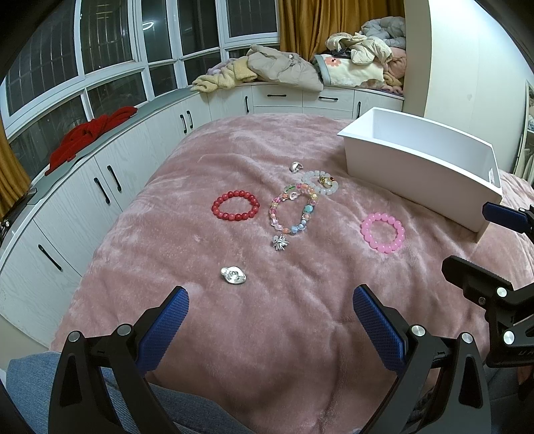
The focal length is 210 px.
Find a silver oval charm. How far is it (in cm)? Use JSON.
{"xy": [233, 276], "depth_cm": 22.6}
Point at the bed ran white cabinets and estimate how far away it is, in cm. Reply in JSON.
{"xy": [110, 174], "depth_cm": 64.1}
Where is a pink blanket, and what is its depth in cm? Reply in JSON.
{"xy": [233, 350], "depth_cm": 17.5}
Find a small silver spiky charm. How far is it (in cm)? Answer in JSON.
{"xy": [280, 242], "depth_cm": 25.8}
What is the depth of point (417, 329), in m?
0.06
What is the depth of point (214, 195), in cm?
32.4
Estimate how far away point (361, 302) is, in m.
0.10
